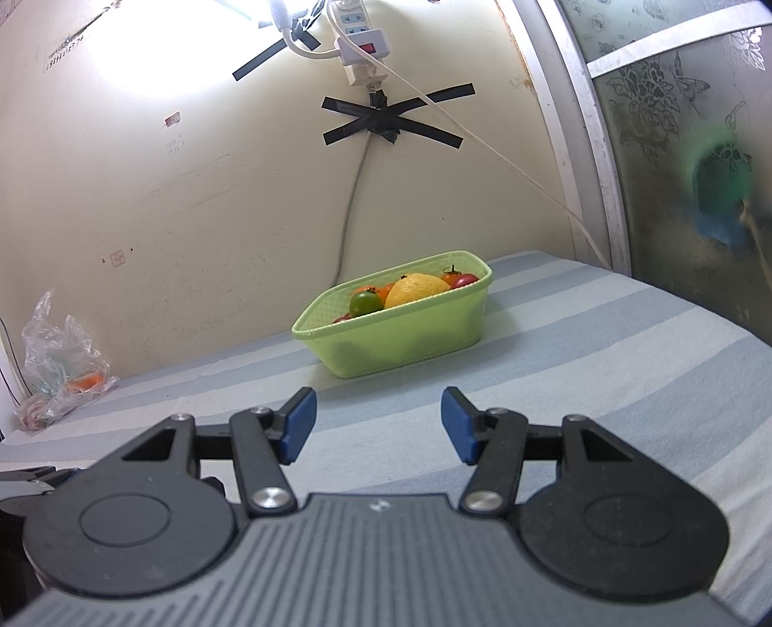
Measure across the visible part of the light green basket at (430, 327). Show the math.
Actual span ~ 15.0 cm
Opposite edges: (305, 343), (487, 291)
Span in pixels = sqrt((487 - 305)**2 + (343 - 291)**2) = 189 px
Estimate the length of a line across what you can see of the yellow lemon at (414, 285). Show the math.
Actual span ~ 4.7 cm
Opposite edges: (388, 294), (440, 278)
Span in pixels = sqrt((440 - 388)**2 + (294 - 278)**2) = 54 px
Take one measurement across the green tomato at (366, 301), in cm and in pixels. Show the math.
Actual span ~ 2.8 cm
Opposite edges: (349, 306), (380, 298)
Span in pixels = sqrt((380 - 349)**2 + (306 - 298)**2) = 32 px
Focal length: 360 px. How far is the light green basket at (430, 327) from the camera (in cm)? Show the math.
Depth = focal length * actual span / span in pixels = 360 * 15.0 / 189 = 28.6 cm
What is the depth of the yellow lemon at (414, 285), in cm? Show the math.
Depth = focal length * actual span / span in pixels = 360 * 4.7 / 54 = 31.3 cm
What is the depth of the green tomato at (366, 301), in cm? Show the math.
Depth = focal length * actual span / span in pixels = 360 * 2.8 / 32 = 31.5 cm
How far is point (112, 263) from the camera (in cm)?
53.2
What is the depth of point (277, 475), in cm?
6.3
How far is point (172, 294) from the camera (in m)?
0.553
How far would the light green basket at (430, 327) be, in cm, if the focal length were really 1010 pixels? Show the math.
Depth = focal length * actual span / span in pixels = 1010 * 15.0 / 189 = 80.2 cm
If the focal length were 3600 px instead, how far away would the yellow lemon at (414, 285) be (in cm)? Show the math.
Depth = focal length * actual span / span in pixels = 3600 * 4.7 / 54 = 313.3 cm
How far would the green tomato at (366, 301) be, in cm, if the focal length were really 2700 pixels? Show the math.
Depth = focal length * actual span / span in pixels = 2700 * 2.8 / 32 = 236.2 cm
